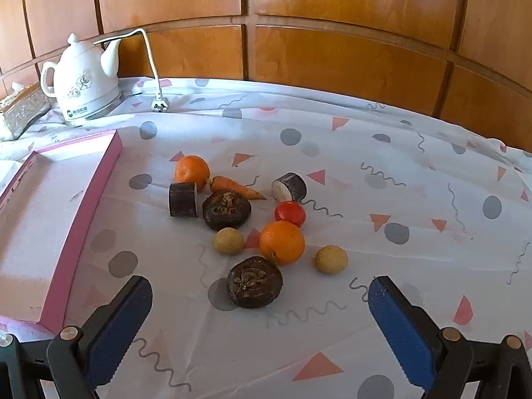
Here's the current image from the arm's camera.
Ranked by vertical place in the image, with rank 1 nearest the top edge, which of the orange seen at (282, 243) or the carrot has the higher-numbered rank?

the orange

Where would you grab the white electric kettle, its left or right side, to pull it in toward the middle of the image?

right

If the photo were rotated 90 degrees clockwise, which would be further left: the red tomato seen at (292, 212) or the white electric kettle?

the red tomato

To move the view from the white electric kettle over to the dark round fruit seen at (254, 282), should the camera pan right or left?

right

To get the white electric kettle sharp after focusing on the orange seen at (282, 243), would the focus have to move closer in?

no

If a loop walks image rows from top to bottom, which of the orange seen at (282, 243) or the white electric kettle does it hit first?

the white electric kettle

